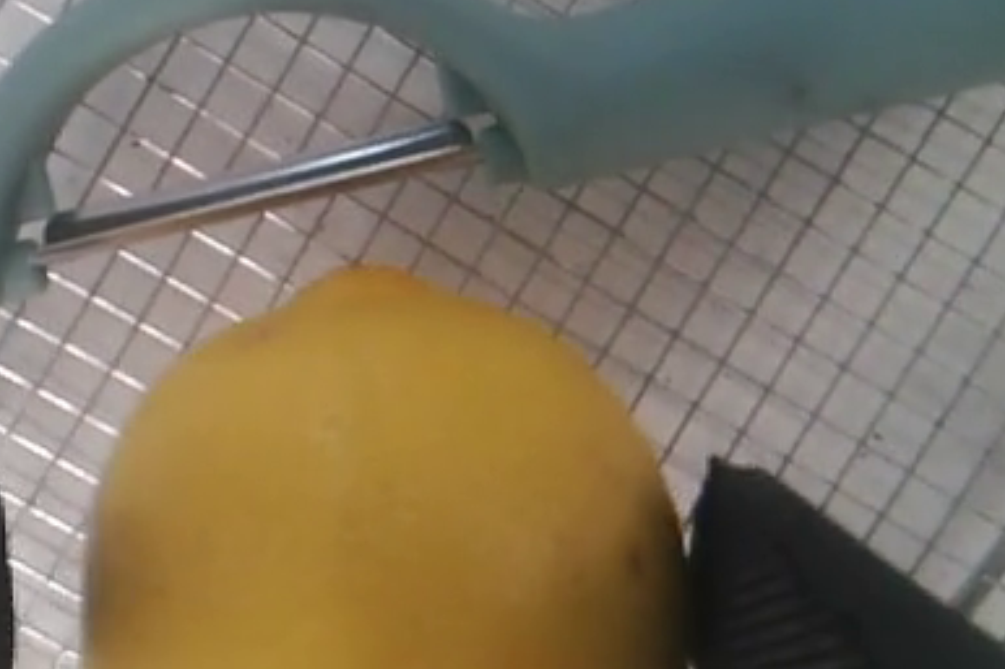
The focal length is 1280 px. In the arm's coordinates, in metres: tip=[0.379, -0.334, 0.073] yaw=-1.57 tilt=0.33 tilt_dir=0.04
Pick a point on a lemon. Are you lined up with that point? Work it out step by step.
Lemon: at (389, 589)
Where the gripper would land: (352, 560)
Error right in the picture ~ 0.003 m
Error up in the picture ~ 0.003 m
Picture right, in the arm's axes = (cos(yaw), sin(yaw)) = (cos(-1.57), sin(-1.57)) = (0.001, -1.000)
Picture up, in the arm's axes = (-sin(yaw), cos(yaw)) = (1.000, 0.001)
Move = error right * picture right + error up * picture up = 0.003 * (0.001, -1.000) + 0.003 * (1.000, 0.001) = (0.003, -0.003) m
Goal = tip + move = (0.379, -0.334) + (0.003, -0.003) = (0.382, -0.337) m
Length of the move = sqrt(0.003**2 + (-0.003)**2) = 0.004 m
Lined up (within 0.02 m)? 0.004 < 0.02, so yes
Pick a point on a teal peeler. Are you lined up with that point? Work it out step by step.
Teal peeler: at (758, 42)
Where the gripper would land: (352, 560)
Error right in the picture ~ 0.041 m
Error up in the picture ~ 0.049 m
Picture right, in the arm's axes = (cos(yaw), sin(yaw)) = (cos(-1.57), sin(-1.57)) = (0.001, -1.000)
Picture up, in the arm's axes = (-sin(yaw), cos(yaw)) = (1.000, 0.001)
Move = error right * picture right + error up * picture up = 0.041 * (0.001, -1.000) + 0.049 * (1.000, 0.001) = (0.049, -0.041) m
Goal = tip + move = (0.379, -0.334) + (0.049, -0.041) = (0.428, -0.375) m
Length of the move = sqrt(0.049**2 + (-0.041)**2) = 0.064 m
Lined up (within 0.02 m)? 0.064 >= 0.02, so no
